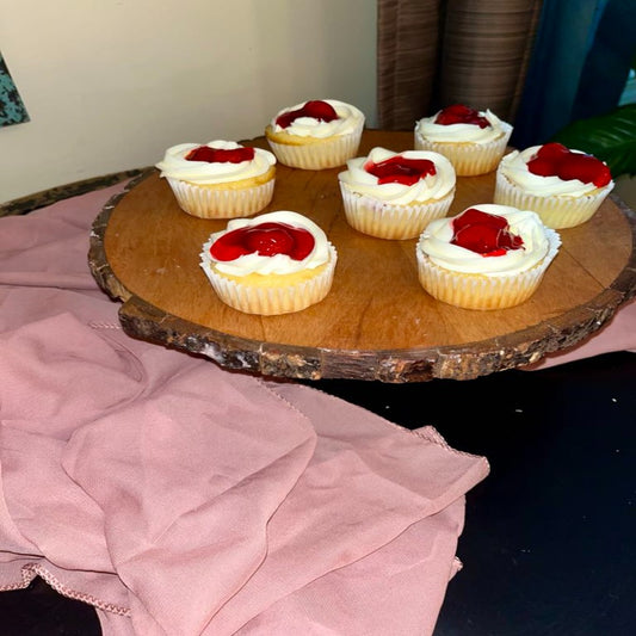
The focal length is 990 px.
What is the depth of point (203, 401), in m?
0.51
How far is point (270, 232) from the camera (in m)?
0.49
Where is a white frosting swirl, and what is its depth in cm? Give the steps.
Position in the image: (489, 264)
Opposite edges: (418, 248), (559, 239)
Size in pixels = sqrt((559 - 418)**2 + (248 - 239)**2) = 141 px
Real size ~ 7.0 cm
Depth = focal length * real size / size in pixels = 990 * 7.0 / 141 = 49.1 cm
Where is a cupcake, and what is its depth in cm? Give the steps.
Position in the image: (486, 257)
Opposite edges: (418, 267), (560, 244)
Size in pixels = sqrt((560 - 418)**2 + (267 - 244)**2) = 144 px
Real size ~ 7.1 cm
Depth = focal length * real size / size in pixels = 990 * 7.1 / 144 = 48.8 cm
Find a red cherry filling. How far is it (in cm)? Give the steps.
Position in the image: (264, 242)
Opposite edges: (211, 246), (313, 239)
Size in pixels = sqrt((313 - 211)**2 + (246 - 239)**2) = 102 px
Real size ~ 5.1 cm
Depth = focal length * real size / size in pixels = 990 * 5.1 / 102 = 49.5 cm
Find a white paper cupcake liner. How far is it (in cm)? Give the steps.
Position in the image: (483, 283)
Opposite edges: (424, 288), (543, 275)
Size in pixels = sqrt((543 - 424)**2 + (288 - 275)**2) = 120 px
Real size ~ 5.9 cm
Depth = focal length * real size / size in pixels = 990 * 5.9 / 120 = 48.7 cm
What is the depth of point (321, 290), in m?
0.50
